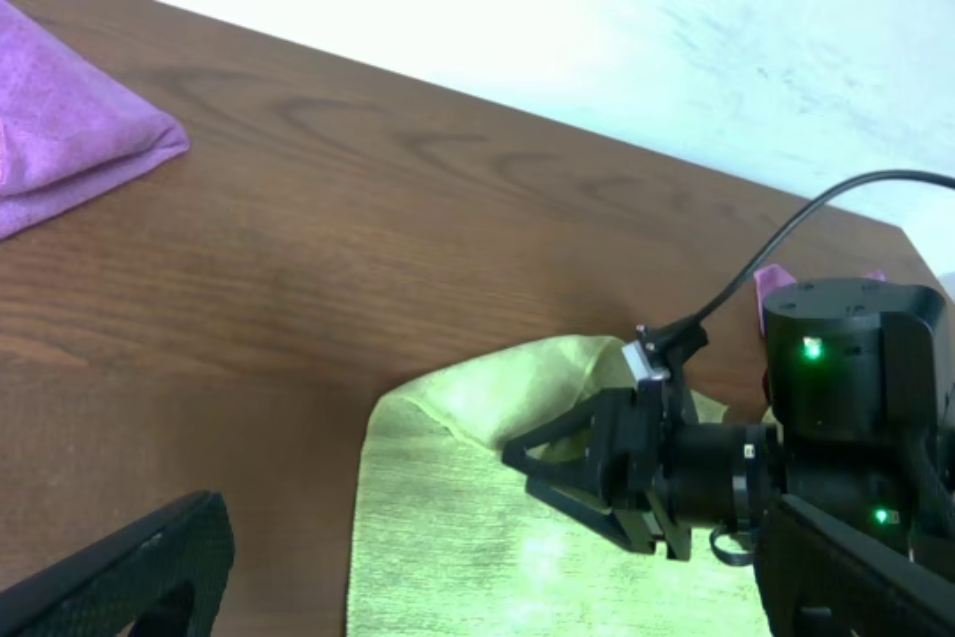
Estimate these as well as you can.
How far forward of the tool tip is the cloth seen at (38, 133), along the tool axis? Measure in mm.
approximately 245 mm
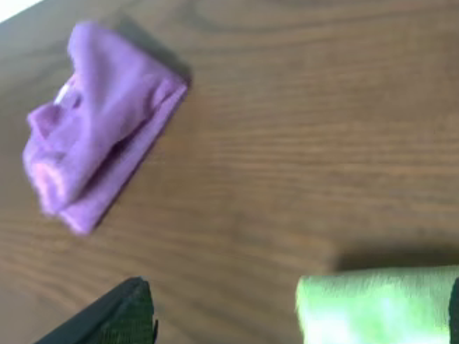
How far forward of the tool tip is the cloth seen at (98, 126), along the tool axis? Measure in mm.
approximately 222 mm
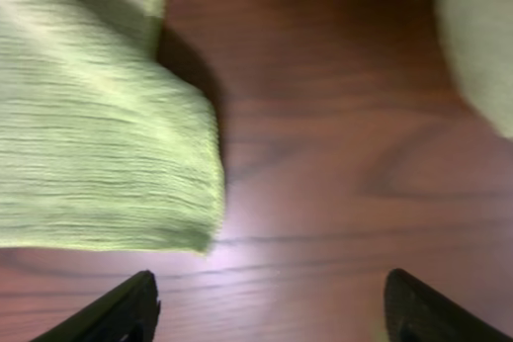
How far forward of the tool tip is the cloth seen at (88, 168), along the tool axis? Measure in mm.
approximately 95 mm
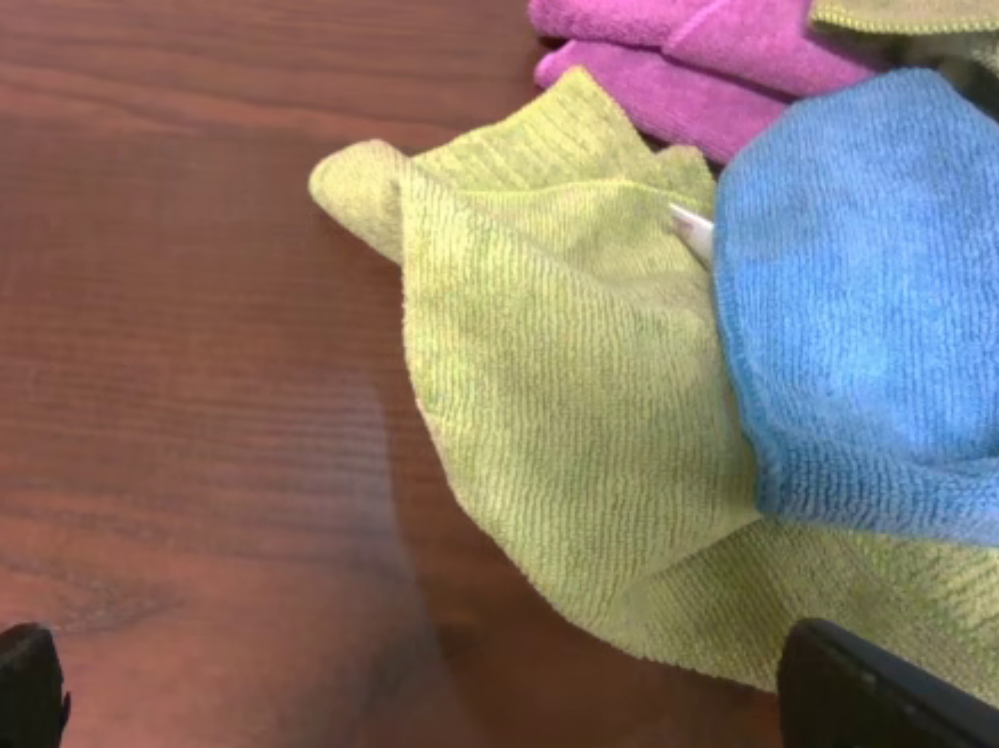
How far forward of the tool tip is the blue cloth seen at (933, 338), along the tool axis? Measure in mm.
approximately 101 mm
